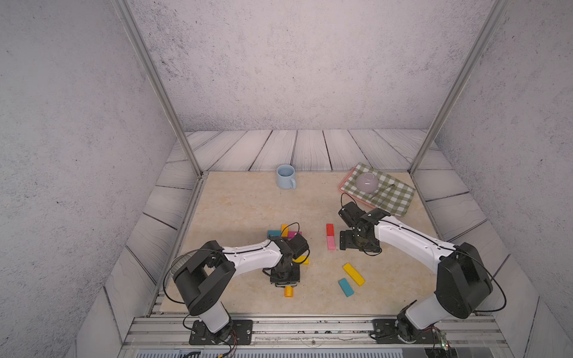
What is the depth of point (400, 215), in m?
1.03
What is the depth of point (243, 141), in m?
1.13
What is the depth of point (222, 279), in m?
0.45
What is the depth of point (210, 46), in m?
0.81
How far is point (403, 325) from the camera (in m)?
0.65
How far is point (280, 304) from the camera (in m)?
0.81
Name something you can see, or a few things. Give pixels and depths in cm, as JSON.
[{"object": "metal serving tongs", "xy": [393, 185], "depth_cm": 115.5}, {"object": "green white checkered cloth", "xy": [390, 189], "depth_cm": 114.7}, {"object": "pink upside-down bowl", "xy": [367, 182], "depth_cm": 112.8}, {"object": "aluminium base rail", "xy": [483, 336], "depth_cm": 74.0}]
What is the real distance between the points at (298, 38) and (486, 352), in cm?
120.7
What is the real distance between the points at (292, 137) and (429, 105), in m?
0.62
